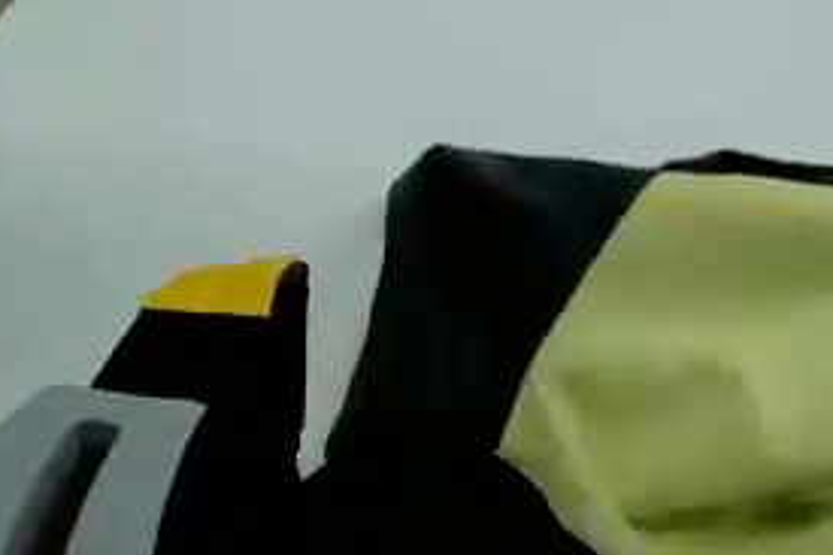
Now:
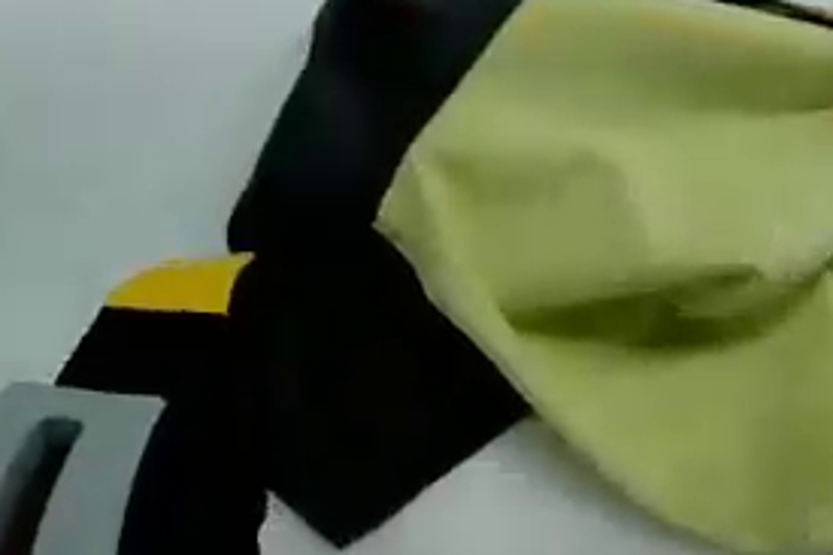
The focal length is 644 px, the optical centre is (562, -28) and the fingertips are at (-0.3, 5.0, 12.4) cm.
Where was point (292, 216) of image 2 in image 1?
[404, 439]
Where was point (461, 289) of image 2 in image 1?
[591, 509]
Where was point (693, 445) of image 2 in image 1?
out of view
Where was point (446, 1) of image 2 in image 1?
[546, 199]
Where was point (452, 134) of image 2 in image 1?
[568, 349]
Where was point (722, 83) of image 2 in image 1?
[825, 266]
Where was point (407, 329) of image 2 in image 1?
[523, 531]
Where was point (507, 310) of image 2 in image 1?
[631, 517]
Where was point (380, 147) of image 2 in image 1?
[496, 370]
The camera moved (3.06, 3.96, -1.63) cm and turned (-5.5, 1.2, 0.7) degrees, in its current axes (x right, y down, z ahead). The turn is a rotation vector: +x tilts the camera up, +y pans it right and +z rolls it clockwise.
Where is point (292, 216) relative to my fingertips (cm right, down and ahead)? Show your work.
Same point in image 1: (404, 439)
Lens distortion: too large to triangulate
Depth ≈ 15.4 cm
Right of the camera ≈ -7.3 cm
Down from the camera ≈ 6.6 cm
Offset = (right, down, depth) − fingertips = (-7.3, 6.6, 15.4) − (-0.3, 5.0, 12.4) = (-7.0, 1.6, 3.0) cm
Between the fingers? no
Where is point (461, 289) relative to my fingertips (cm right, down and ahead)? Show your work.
Same point in image 1: (591, 509)
Lens distortion: too large to triangulate
Depth ≈ 14.2 cm
Right of the camera ≈ -2.4 cm
Down from the camera ≈ 7.7 cm
Offset = (right, down, depth) − fingertips = (-2.4, 7.7, 14.2) − (-0.3, 5.0, 12.4) = (-2.1, 2.7, 1.8) cm
Between the fingers? no
